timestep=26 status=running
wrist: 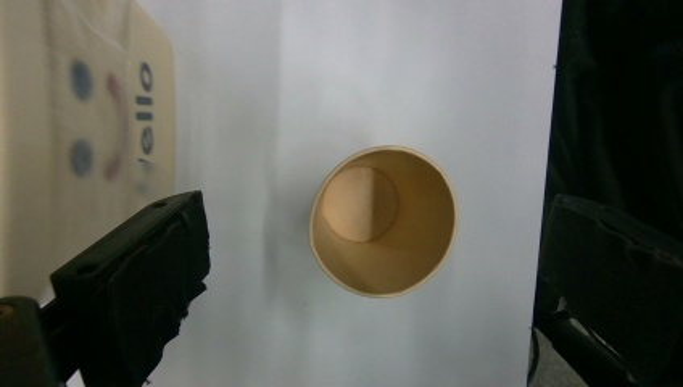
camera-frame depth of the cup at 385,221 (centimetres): 24.6
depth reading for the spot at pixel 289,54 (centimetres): 23.4
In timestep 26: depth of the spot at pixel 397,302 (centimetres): 25.9
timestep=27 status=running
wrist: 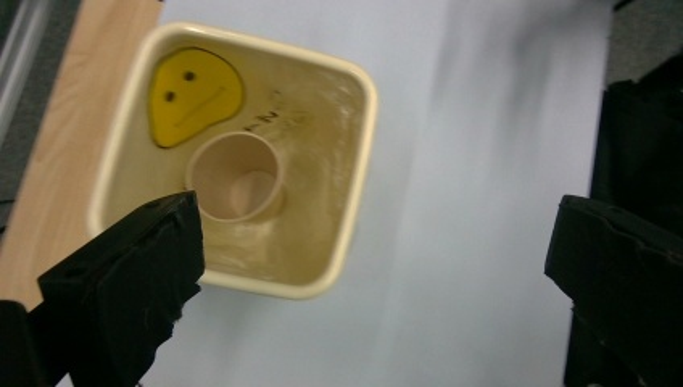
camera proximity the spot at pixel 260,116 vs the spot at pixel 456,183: spot at pixel 260,116
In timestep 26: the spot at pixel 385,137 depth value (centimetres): 24.7
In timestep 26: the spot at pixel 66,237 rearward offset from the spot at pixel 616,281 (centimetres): 5.9
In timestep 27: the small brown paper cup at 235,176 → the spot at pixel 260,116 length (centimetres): 7.8
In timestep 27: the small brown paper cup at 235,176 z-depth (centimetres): 34.3
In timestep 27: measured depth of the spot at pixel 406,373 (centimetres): 34.8
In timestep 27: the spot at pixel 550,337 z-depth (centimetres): 36.1
